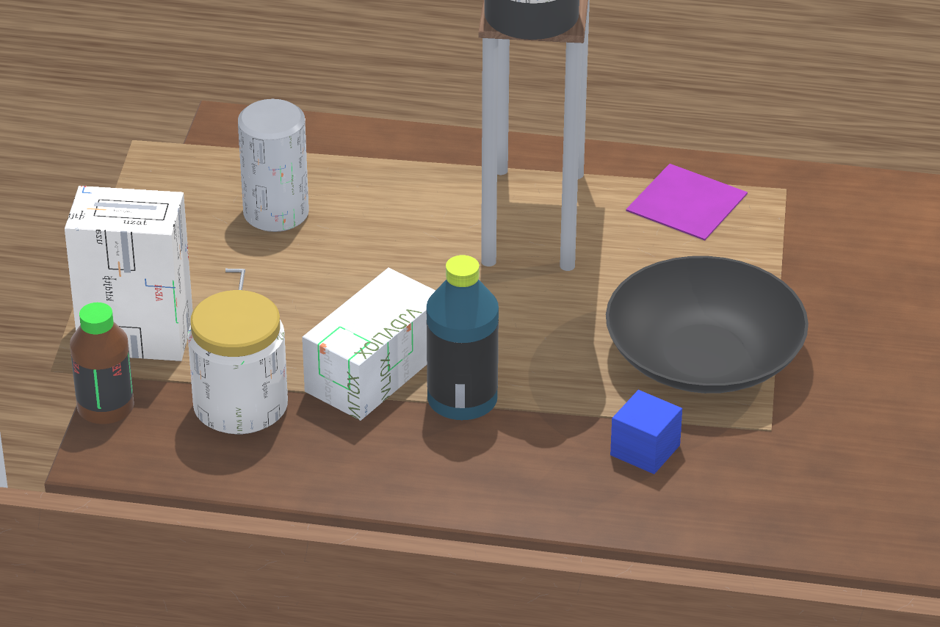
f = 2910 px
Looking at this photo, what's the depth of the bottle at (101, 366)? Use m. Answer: About 2.65 meters
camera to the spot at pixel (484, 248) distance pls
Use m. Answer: About 2.86 meters
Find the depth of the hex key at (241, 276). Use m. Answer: About 2.86 meters
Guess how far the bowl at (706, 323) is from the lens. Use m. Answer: About 2.80 meters
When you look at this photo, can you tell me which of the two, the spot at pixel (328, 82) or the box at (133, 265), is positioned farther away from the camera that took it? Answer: The spot at pixel (328, 82)
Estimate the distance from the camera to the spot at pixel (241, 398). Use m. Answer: About 2.65 meters
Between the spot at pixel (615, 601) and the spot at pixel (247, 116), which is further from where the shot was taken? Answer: The spot at pixel (247, 116)
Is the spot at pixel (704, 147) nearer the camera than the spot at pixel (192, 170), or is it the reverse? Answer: The spot at pixel (192, 170)
